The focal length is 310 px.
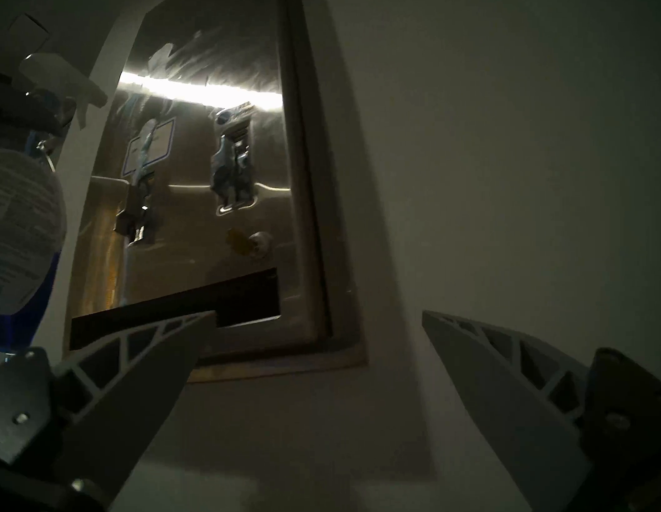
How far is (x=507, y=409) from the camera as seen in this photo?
69 millimetres

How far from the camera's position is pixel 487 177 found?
0.235 meters

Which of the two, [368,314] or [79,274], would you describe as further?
[79,274]

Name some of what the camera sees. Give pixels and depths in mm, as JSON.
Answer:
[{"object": "dispenser", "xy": [227, 34], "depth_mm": 336}]

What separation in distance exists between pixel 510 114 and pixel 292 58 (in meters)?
0.244

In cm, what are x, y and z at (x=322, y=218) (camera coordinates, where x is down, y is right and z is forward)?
(-3.3, -0.6, 27.0)

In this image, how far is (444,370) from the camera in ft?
0.684

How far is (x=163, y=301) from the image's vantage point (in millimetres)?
247

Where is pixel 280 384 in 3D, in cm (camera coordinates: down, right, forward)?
(10.5, -4.0, 24.6)

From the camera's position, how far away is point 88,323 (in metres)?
0.279

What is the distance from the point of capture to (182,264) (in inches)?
9.85

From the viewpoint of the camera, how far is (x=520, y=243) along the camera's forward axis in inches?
8.39

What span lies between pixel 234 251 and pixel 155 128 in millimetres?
230

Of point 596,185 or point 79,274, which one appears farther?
point 79,274

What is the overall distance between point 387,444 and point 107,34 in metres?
2.093

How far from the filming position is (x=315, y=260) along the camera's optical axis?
0.236 m

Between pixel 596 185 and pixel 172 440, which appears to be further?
pixel 172 440

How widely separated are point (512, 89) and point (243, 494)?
418 mm
